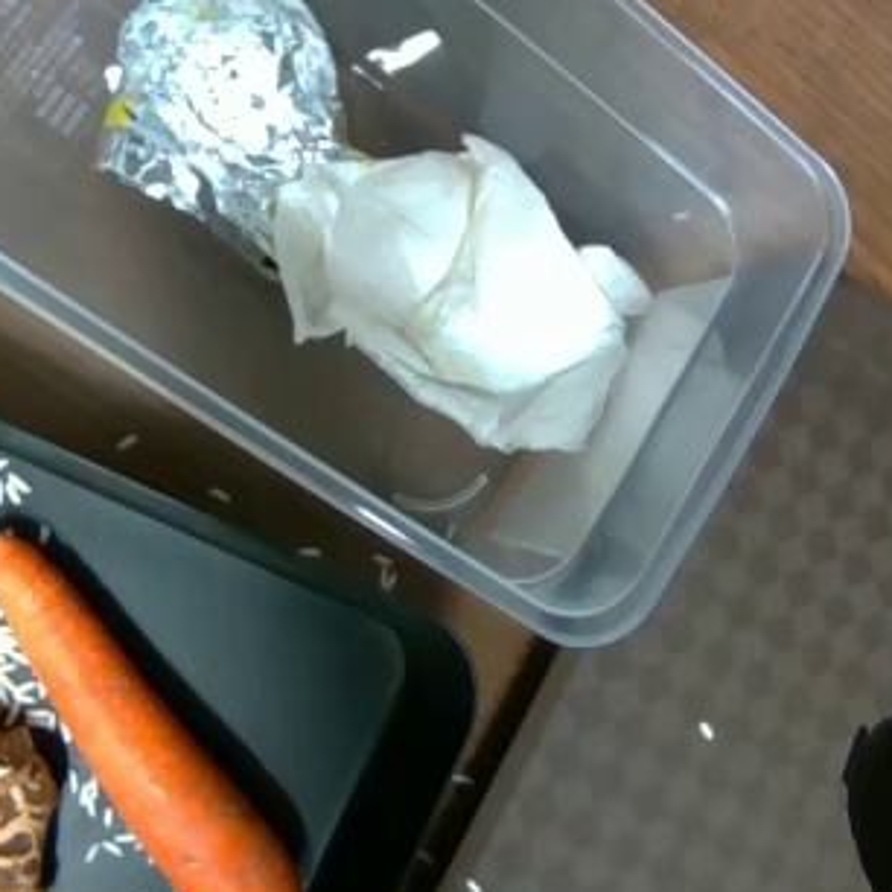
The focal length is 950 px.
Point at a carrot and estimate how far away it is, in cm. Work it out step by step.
Position in the image: (202, 829)
Edge pixels: (94, 773), (174, 715)
Size in pixels = √((174 − 94)² + (773 − 715)²) = 99 px
Actual size ≈ 2.5 cm
Depth = focal length × actual size ÷ size in pixels = 950 × 2.5 ÷ 99 = 24.0 cm
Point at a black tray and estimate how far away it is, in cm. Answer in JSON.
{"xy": [319, 680], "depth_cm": 28.7}
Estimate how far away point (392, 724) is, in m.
0.29
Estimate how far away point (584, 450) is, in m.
0.27
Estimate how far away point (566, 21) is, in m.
0.23
